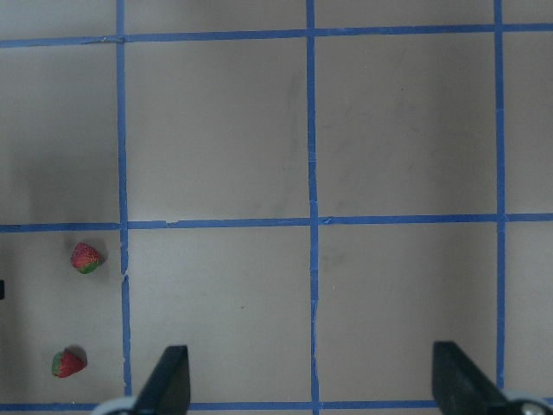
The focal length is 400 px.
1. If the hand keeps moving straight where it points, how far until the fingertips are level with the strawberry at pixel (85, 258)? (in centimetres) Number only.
32.2
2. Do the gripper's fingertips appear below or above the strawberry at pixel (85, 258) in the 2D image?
below
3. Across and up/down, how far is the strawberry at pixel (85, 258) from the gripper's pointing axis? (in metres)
0.250 to the left, 0.037 down
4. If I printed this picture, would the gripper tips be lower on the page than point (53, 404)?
no
